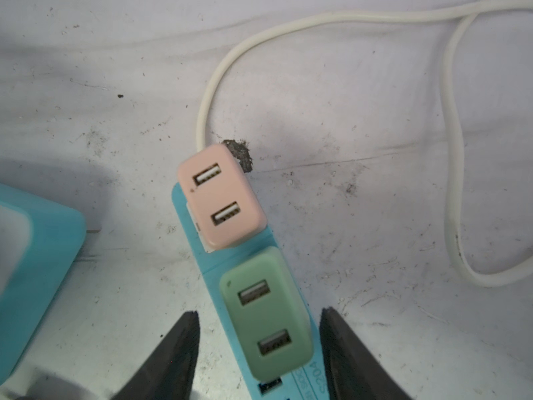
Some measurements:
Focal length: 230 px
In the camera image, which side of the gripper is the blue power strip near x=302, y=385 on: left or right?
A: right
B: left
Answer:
A
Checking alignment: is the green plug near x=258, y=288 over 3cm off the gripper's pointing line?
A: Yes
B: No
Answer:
B
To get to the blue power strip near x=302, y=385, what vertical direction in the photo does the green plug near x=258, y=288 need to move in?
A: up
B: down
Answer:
B
